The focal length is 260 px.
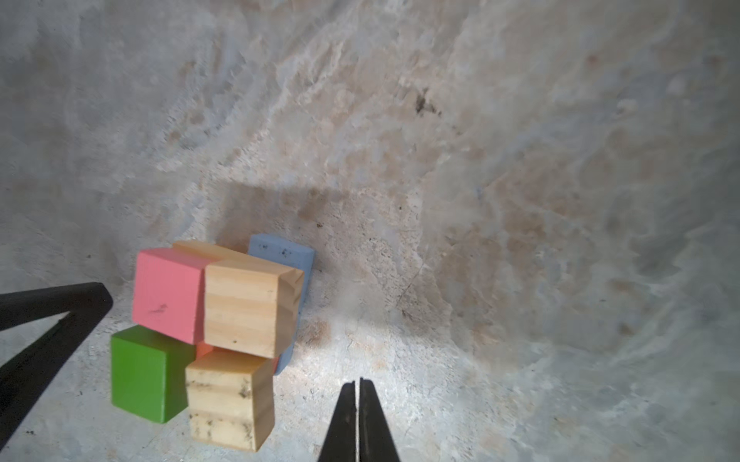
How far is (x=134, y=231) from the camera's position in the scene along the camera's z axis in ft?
0.518

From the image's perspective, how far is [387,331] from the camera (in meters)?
0.129

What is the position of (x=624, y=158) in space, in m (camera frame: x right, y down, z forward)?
(0.106, -0.034, 0.103)

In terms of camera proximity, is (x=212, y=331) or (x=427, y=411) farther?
(x=427, y=411)

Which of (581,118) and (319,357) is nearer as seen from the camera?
(581,118)

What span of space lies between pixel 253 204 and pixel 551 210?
14.1 cm

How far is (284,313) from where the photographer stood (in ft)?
0.319

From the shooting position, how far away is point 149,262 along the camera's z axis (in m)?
0.103

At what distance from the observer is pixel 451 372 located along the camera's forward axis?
12.4cm

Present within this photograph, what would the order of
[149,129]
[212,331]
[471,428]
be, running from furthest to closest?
1. [149,129]
2. [471,428]
3. [212,331]

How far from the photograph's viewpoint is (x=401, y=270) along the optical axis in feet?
0.411

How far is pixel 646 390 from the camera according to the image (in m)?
0.108

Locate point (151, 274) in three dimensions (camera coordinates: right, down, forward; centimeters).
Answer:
(-8.1, 0.9, 10.3)

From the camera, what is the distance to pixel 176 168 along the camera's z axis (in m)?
0.148

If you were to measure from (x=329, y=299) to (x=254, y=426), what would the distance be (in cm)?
5.8

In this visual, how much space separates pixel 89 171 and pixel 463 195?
22.0 centimetres

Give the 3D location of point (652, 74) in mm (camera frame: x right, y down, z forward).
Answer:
(112, -62, 98)

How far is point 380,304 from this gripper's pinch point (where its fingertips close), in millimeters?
44

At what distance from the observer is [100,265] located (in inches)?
6.54

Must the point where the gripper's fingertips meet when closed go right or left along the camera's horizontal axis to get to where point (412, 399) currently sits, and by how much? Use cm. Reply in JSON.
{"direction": "right", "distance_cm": 2.9}

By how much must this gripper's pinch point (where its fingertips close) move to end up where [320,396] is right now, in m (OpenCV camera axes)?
(-0.018, 0.024, 0.046)

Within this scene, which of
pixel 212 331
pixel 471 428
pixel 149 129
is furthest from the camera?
pixel 149 129

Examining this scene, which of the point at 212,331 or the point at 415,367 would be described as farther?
the point at 415,367

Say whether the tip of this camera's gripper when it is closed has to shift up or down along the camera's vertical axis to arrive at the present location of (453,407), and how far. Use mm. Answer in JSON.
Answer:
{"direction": "down", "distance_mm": 21}

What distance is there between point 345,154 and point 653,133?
0.402 feet

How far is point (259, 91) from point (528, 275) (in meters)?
0.153

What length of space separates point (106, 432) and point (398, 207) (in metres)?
0.242
